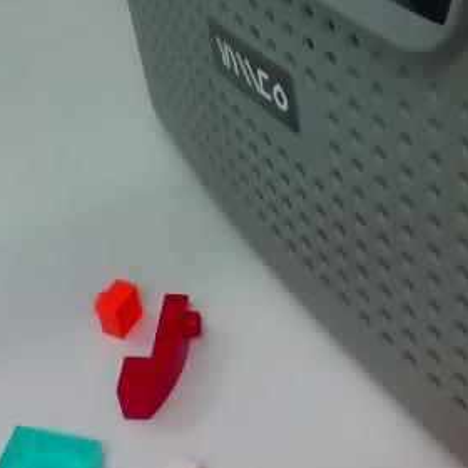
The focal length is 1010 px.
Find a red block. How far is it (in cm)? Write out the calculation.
Location: (147, 378)
Edge pixels: (123, 414), (190, 310)
Size in the image = √((190 − 123)² + (414 − 310)²) = 124 px
Physical size ≈ 4.6 cm
Depth = focal length × physical size ÷ size in the image = 1010 × 4.6 ÷ 124 = 37.5 cm
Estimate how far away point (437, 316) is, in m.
0.28
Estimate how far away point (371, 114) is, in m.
0.26
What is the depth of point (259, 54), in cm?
31.1
